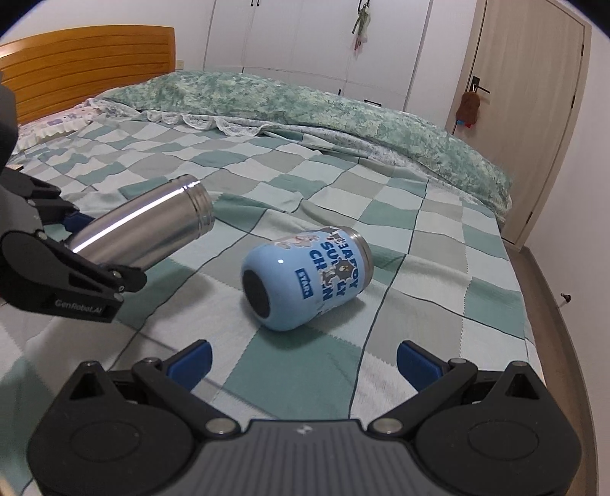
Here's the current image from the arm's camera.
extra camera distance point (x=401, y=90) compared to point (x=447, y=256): 1.121 m.
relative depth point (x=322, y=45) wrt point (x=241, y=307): 1.223 m.
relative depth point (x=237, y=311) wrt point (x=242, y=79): -0.699 m.
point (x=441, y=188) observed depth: 0.668 m.
